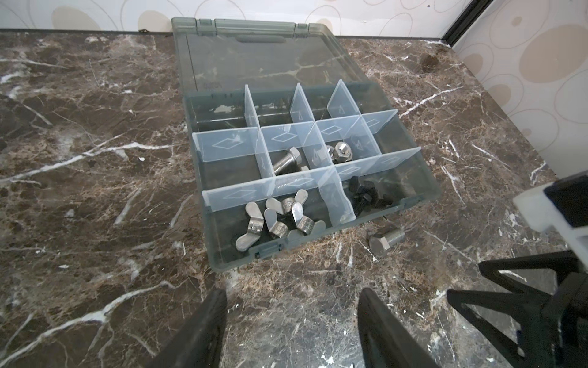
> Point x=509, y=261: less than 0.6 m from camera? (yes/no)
yes
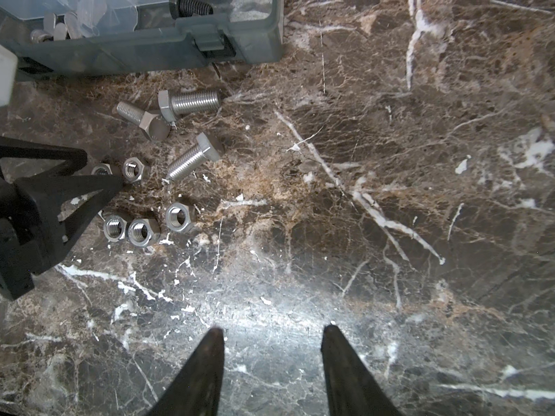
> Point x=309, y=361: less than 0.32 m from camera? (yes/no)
yes
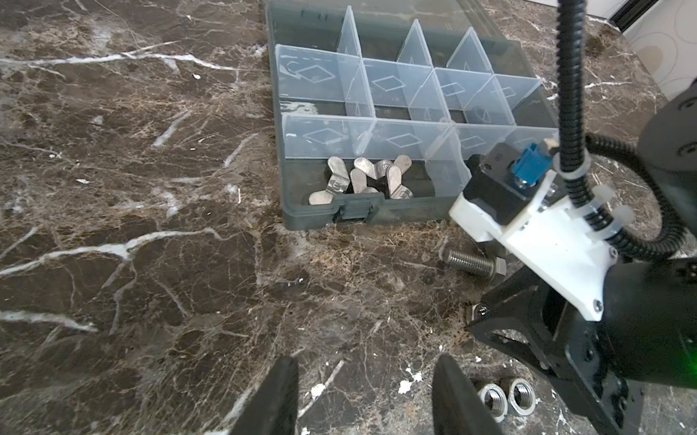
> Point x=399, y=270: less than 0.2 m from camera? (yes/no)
no
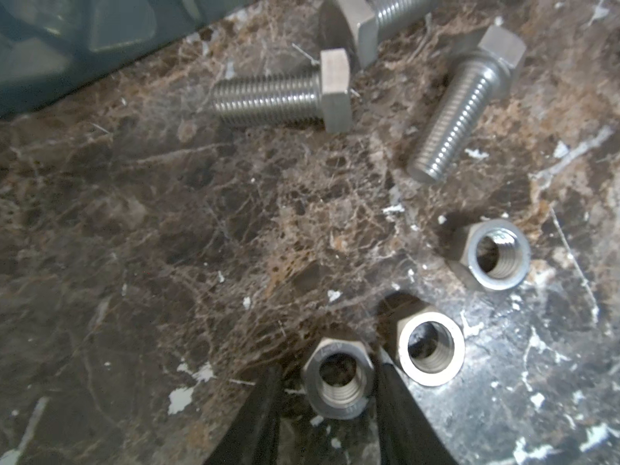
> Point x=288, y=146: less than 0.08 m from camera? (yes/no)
no
